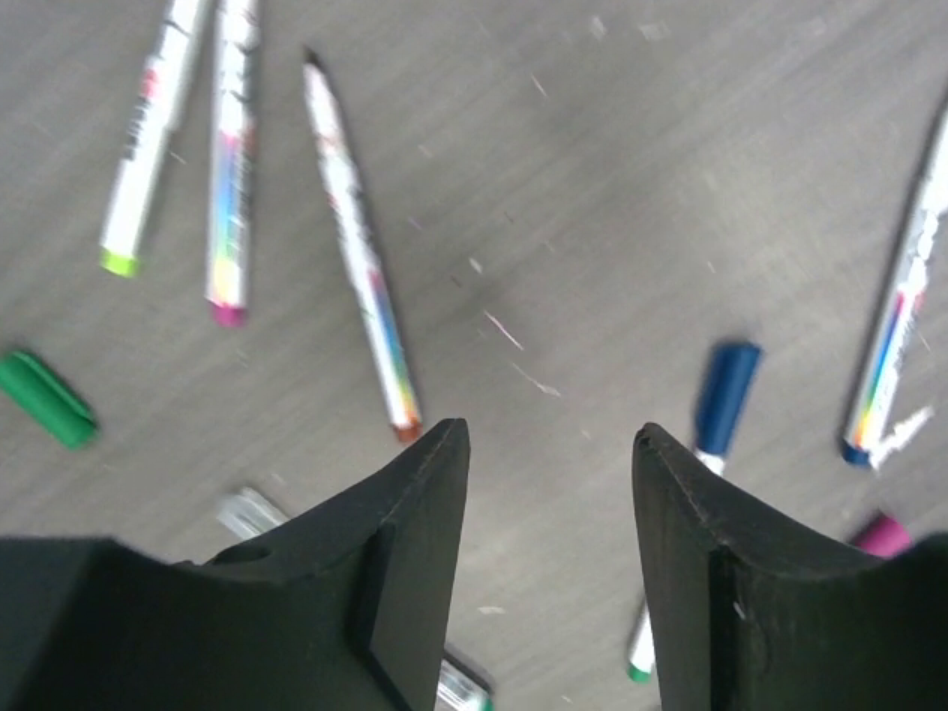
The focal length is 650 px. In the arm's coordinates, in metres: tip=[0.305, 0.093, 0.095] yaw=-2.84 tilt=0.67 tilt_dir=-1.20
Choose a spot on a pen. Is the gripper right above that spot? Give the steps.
Pen: pixel (935, 189)
Going straight down, the gripper lands at: (562, 360)
Gap right in the picture ≈ 0.123 m
Gap up in the picture ≈ 0.059 m
Picture right, in the arm's axes = (cos(yaw), sin(yaw)) = (cos(-2.84), sin(-2.84)) = (-0.955, -0.297)
Picture up, in the arm's axes = (-sin(yaw), cos(yaw)) = (0.297, -0.955)
Move = gap right × picture right + gap up × picture up = 0.123 × (-0.955, -0.297) + 0.059 × (0.297, -0.955) = (-0.100, -0.093) m
New position = tip + move = (0.305, 0.093) + (-0.100, -0.093) = (0.205, 0.000) m
Length of the move = √((-0.100)² + (-0.093)²) = 0.137 m
Lined up (within 0.02 m)? 0.137 ≥ 0.02, so no
